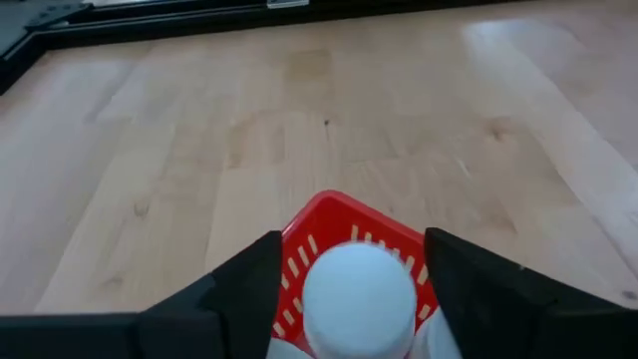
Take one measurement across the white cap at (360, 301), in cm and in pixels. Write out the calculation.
True size ≈ 3.4 cm
Opposite edges: (303, 301), (416, 301)
Size in pixels = 416 - 303 = 113 px
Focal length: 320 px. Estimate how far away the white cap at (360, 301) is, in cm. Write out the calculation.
Distance = focal length * true size / size in pixels = 320 * 3.4 / 113 = 9.6 cm
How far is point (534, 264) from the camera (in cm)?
17.6
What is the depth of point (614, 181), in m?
0.21
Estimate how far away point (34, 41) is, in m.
0.37
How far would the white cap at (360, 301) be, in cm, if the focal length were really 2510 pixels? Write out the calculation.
Distance = focal length * true size / size in pixels = 2510 * 3.4 / 113 = 75.5 cm
